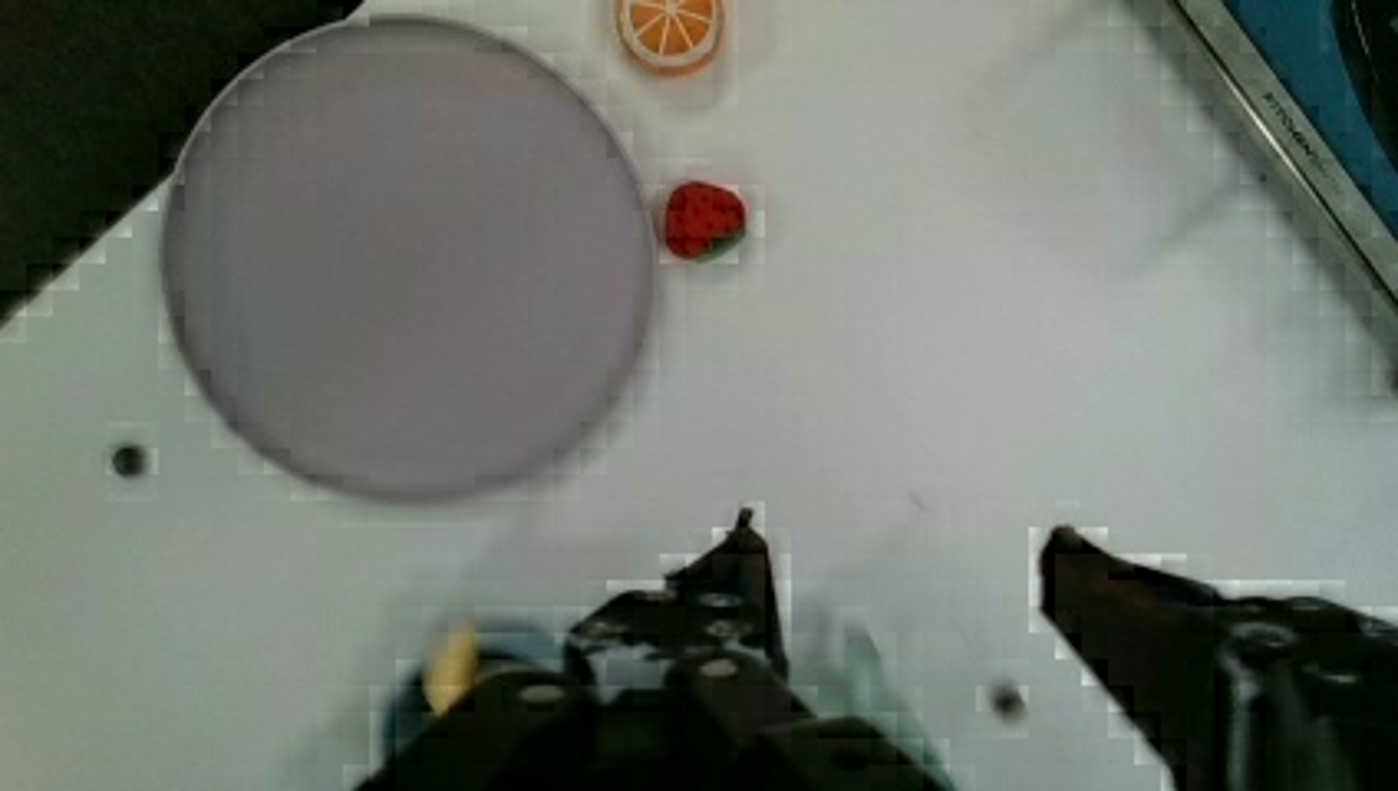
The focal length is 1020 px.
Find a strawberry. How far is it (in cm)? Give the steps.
Pixel: (703, 219)
Edges: (664, 220), (746, 220)
Apparent size = 746 − 664 = 82 px
True size ≈ 4.3 cm
Depth = focal length × true size ÷ apparent size = 1020 × 4.3 ÷ 82 = 53.5 cm
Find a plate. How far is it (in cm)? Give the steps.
Pixel: (403, 255)
Edges: (165, 289), (652, 228)
Apparent size = √((652 − 165)² + (289 − 228)²) = 491 px
True size ≈ 25.3 cm
Depth = focal length × true size ÷ apparent size = 1020 × 25.3 ÷ 491 = 52.6 cm
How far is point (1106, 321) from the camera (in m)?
0.540
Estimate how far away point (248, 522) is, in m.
0.541
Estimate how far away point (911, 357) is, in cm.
54.2
